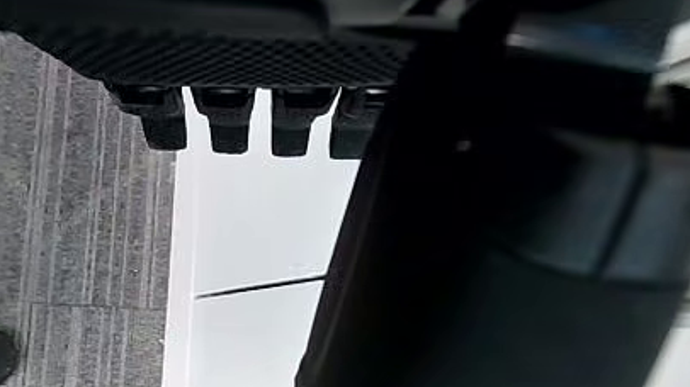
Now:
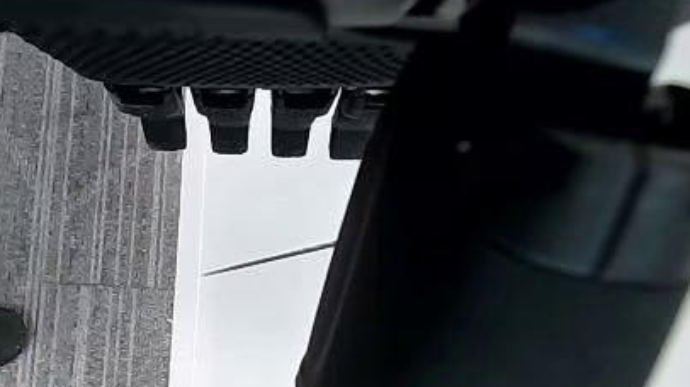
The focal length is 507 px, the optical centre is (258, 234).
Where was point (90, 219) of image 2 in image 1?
[83, 240]
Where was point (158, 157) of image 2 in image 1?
[151, 176]
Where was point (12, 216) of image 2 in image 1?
[4, 237]
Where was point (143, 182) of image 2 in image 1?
[136, 202]
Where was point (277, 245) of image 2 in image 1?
[273, 272]
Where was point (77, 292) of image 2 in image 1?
[68, 313]
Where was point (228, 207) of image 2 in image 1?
[222, 231]
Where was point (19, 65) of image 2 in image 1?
[12, 85]
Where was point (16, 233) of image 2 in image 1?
[7, 254]
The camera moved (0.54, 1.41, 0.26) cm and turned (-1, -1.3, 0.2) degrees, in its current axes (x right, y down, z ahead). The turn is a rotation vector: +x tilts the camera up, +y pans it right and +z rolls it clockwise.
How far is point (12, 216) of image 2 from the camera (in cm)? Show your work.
In image 1: (4, 237)
Lens distortion: small
Without the rotation = (4, 237) rotated by (1, 1.3, -0.2) degrees = (18, 229)
Disparity in y = 229 - 216 = 13 px
Pixels from centre = 229 - 234 = -5 px
Depth = (focal length * move down - pixels from centre * move ahead) / disparity = (507 * 1.41 - (-5) * 0.26) / 13 = (714.87 - (-1.3)) / 13 = 716.17 / 13 = 55.1 cm
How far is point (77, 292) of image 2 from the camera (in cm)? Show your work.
In image 1: (68, 313)
Lens distortion: small
Without the rotation = (68, 313) rotated by (1, 1.3, -0.2) degrees = (82, 304)
Disparity in y = 304 - 292 = 12 px
Pixels from centre = 304 - 234 = 70 px
Depth = (focal length * move down - pixels from centre * move ahead) / disparity = (507 * 1.41 - 70 * 0.26) / 12 = (714.87 - 18.2) / 12 = 696.67 / 12 = 58.1 cm
